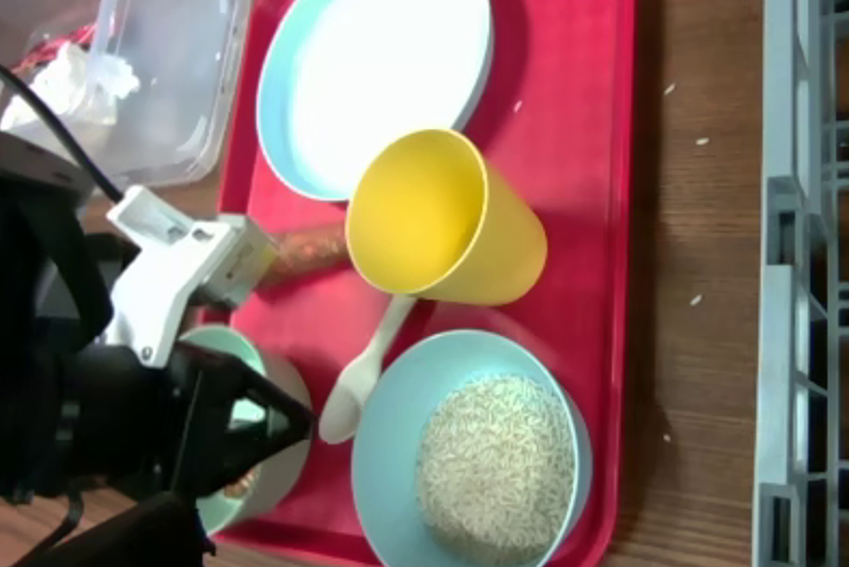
How far are you from the cup located at (444,231)? Measure from the fingertips. [centimetres] Round it. Don't use digits.
=> twenty-seven centimetres
